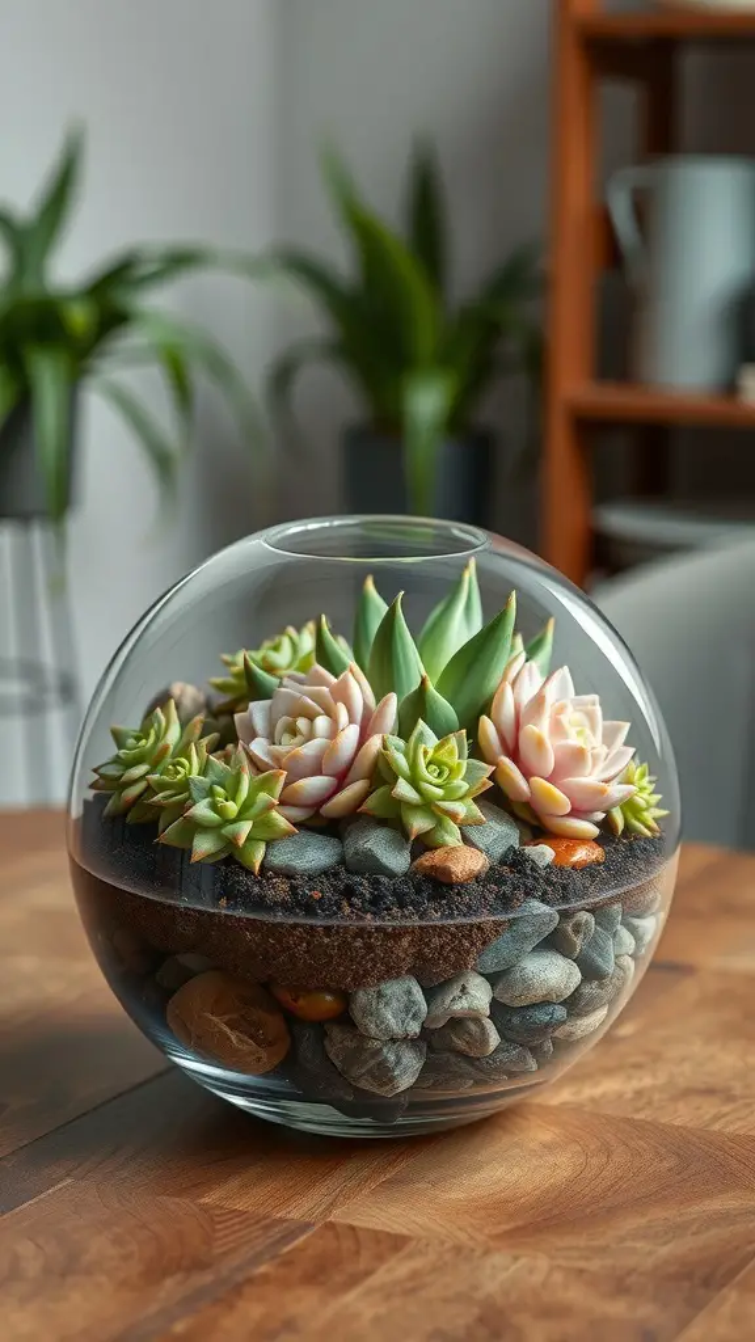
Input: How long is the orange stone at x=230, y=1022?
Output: roughly 4.7 cm
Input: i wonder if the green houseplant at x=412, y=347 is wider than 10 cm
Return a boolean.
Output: true
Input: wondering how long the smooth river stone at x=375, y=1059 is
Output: roughly 3.5 cm
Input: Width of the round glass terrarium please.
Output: roughly 23.2 cm
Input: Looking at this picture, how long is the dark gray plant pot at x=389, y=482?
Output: roughly 16.9 cm
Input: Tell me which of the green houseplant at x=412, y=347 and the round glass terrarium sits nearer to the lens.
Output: the round glass terrarium
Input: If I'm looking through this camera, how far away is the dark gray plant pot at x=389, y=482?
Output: roughly 290.2 cm
